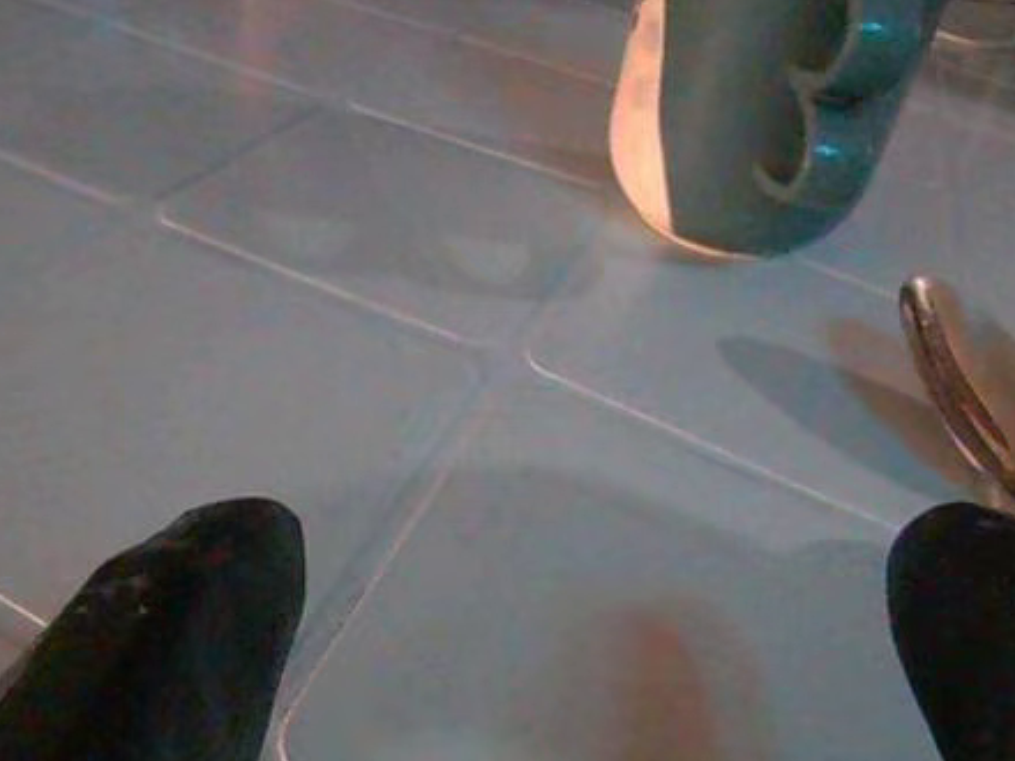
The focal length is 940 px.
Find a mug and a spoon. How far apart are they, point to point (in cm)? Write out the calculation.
Mug: pixel (776, 91), depth ≈ 20.6 cm
Spoon: pixel (979, 400), depth ≈ 18.9 cm
Gap in the image plane ≈ 8.0 cm
Depth gap = 20.6 − 18.9 = 1.7 cm
Straight-line distance = √(gap in the image plane² + depth gap²) = √(8.0² + 1.7²) = 8.2 cm
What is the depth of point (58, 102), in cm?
25.4
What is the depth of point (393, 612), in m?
0.138
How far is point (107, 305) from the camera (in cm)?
18.5
